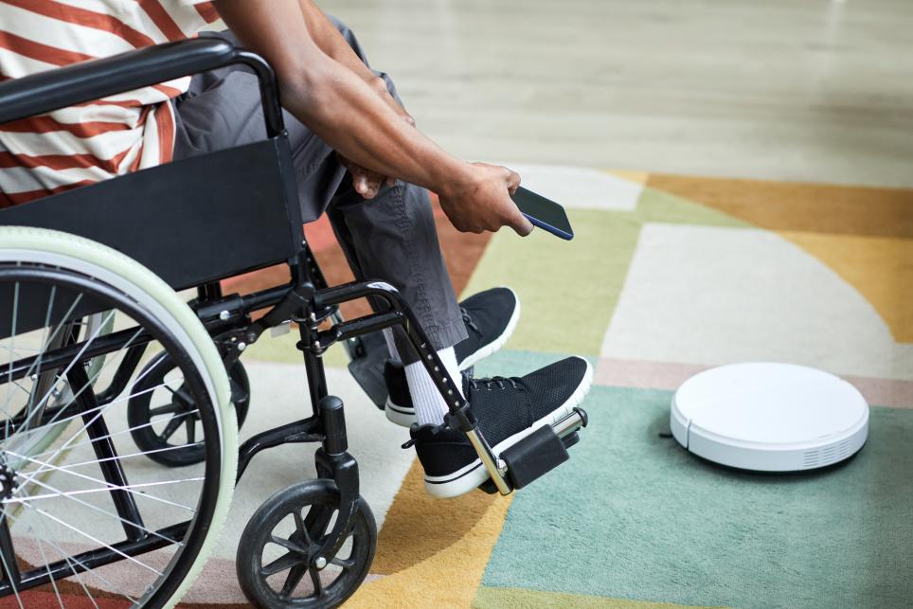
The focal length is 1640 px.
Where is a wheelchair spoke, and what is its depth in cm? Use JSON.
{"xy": [112, 485], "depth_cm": 217.5}
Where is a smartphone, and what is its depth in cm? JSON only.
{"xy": [544, 213], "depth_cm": 229.3}
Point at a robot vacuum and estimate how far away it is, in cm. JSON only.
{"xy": [770, 418], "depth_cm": 266.3}
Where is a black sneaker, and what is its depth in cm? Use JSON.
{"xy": [498, 421], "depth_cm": 243.9}
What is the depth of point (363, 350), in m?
2.661
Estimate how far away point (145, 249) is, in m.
2.020
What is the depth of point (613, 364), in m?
3.009
